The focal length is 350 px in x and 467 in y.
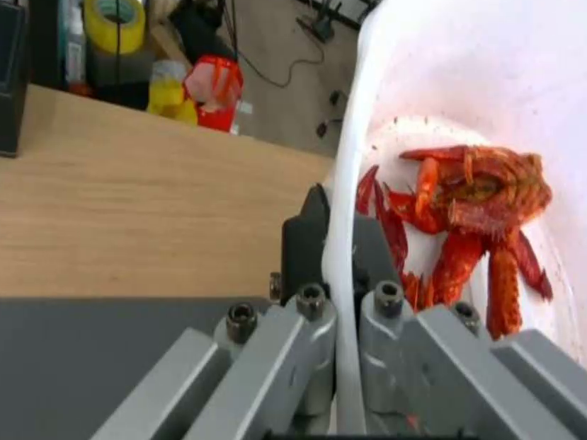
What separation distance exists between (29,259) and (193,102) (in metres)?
1.19

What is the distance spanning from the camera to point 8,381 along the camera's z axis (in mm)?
354

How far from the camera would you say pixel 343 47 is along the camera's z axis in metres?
3.06

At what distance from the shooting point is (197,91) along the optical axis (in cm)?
149.0

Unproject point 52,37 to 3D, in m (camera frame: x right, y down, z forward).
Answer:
(-0.432, -0.245, 0.605)

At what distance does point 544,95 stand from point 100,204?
510 millimetres

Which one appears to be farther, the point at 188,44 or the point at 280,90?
the point at 280,90

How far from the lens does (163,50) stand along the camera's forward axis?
5.230ft

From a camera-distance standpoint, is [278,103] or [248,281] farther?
[278,103]

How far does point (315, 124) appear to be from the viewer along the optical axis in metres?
2.33

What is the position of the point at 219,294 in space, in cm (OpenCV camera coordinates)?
(-11.0, 8.3, 51.4)

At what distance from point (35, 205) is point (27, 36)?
171mm

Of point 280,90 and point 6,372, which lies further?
point 280,90

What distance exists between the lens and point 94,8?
0.73 metres

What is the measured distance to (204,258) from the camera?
1.734 ft

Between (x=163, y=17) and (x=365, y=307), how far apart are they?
6.547 feet

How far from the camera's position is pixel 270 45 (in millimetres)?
2456
